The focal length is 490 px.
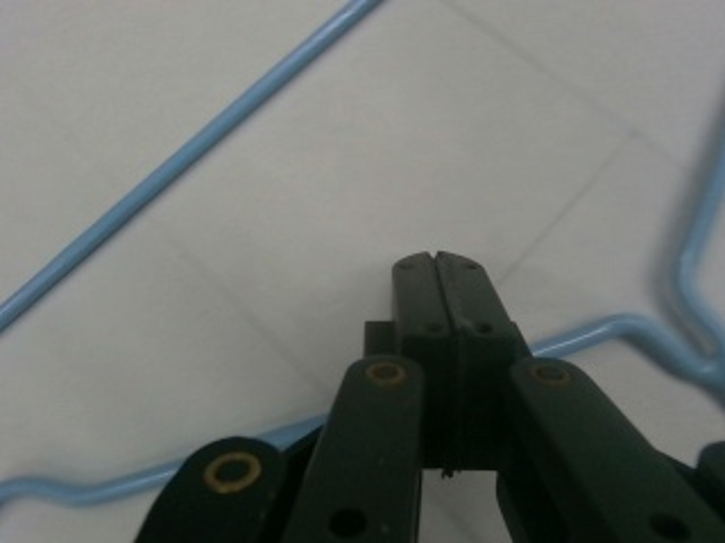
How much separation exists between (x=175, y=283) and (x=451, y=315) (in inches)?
3.00

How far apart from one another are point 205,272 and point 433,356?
0.233 ft

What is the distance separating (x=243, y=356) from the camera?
4.65 inches

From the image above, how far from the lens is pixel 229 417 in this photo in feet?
0.381

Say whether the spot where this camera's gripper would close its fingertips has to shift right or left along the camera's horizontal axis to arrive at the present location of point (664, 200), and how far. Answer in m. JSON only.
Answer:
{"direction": "right", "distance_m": 0.054}

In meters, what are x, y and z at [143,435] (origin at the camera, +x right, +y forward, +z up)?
(-0.052, 0.119, -0.039)

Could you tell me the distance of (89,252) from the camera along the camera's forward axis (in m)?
0.130

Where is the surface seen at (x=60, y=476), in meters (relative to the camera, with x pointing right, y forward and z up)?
(-0.072, 0.121, -0.049)

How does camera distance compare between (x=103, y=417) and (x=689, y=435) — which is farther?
(x=103, y=417)

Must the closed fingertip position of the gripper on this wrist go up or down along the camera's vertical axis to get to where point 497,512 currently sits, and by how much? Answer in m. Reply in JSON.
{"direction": "down", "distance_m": 0.042}

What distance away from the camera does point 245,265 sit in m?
0.122

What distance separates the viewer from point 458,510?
0.100 m

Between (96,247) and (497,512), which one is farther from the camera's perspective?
(96,247)

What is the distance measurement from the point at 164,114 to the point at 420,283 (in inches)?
3.47

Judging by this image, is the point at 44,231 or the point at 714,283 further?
the point at 44,231

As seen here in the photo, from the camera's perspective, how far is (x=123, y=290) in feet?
0.414

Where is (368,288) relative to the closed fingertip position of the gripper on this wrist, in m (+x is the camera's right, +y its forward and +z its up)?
(-0.013, 0.004, 0.004)

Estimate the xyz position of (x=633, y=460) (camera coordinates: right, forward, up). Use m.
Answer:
(0.029, 0.051, -0.020)

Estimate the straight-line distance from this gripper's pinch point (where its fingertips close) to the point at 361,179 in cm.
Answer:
3.5

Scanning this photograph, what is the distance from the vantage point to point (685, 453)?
98 millimetres

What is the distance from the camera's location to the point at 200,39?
0.444 ft

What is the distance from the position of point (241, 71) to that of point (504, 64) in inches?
2.68

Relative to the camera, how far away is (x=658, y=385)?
10.1 cm

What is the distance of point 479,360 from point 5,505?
0.402ft
